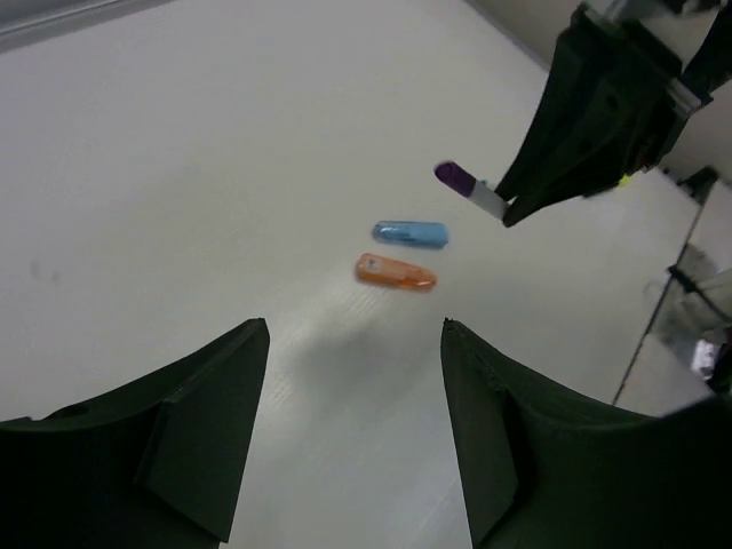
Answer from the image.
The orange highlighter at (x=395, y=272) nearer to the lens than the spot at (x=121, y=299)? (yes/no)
No.
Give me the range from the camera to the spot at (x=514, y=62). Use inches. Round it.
Approx. 28 in.
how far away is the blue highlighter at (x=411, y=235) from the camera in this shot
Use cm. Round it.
Approx. 49 cm.
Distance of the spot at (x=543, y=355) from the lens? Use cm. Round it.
Approx. 49 cm.
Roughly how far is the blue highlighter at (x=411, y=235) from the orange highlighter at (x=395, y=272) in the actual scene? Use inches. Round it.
Approx. 2 in.
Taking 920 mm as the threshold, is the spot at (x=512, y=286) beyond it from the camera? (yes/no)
No.
